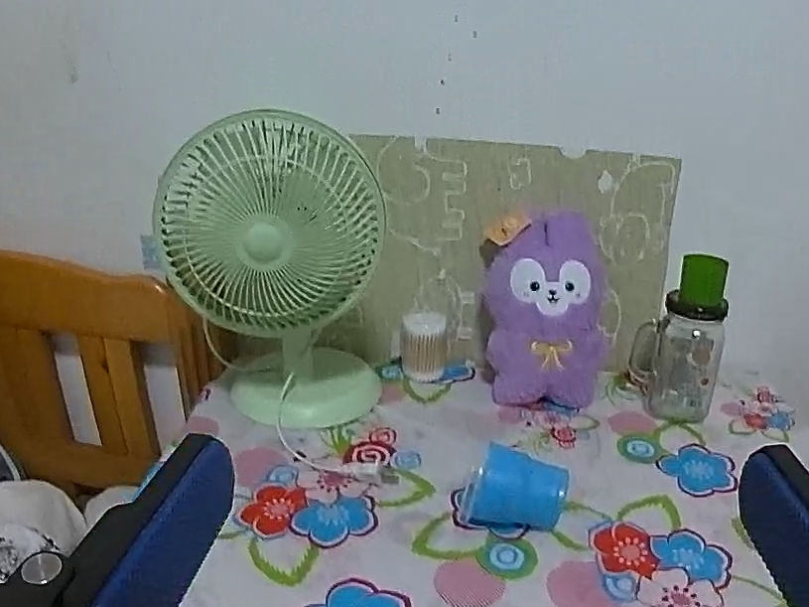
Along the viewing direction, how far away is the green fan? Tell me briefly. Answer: The green fan is at a depth of 497 millimeters.
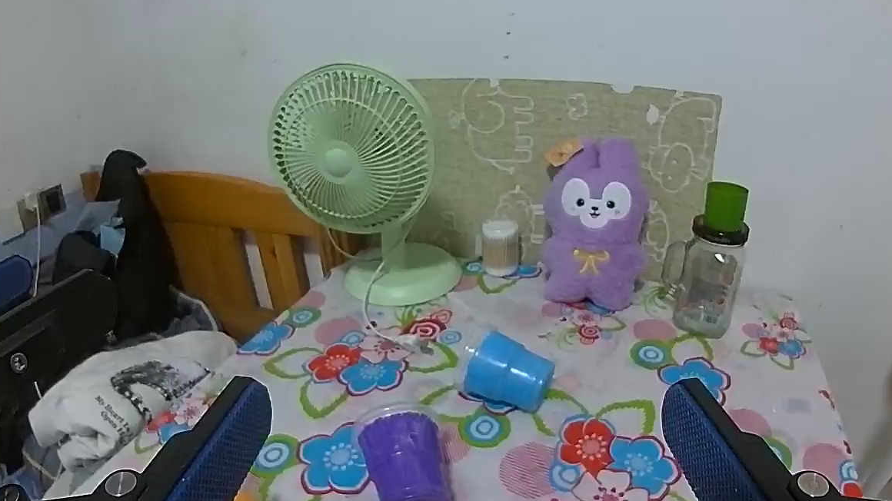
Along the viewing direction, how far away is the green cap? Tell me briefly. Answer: The green cap is at a depth of 473 millimeters.
